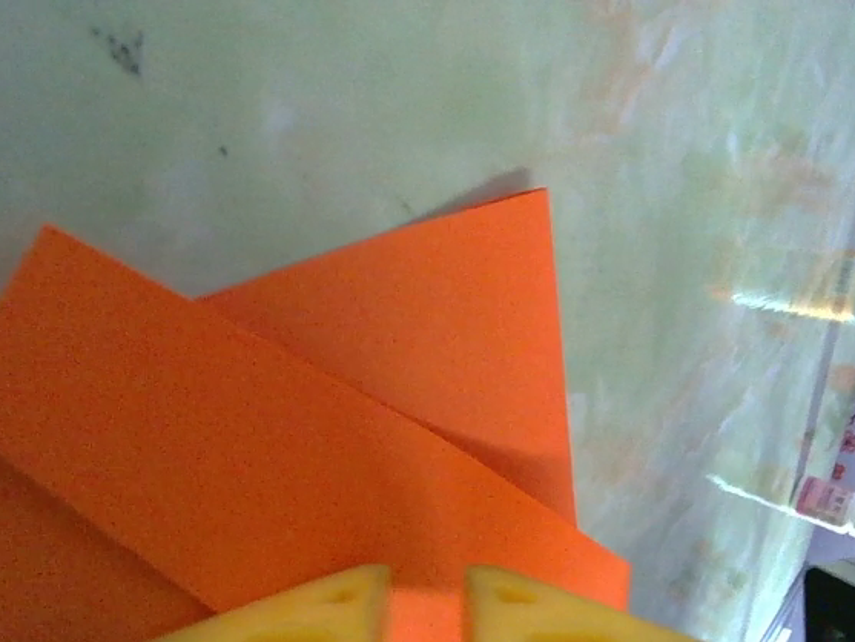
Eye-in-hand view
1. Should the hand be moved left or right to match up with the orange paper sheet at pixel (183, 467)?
Left
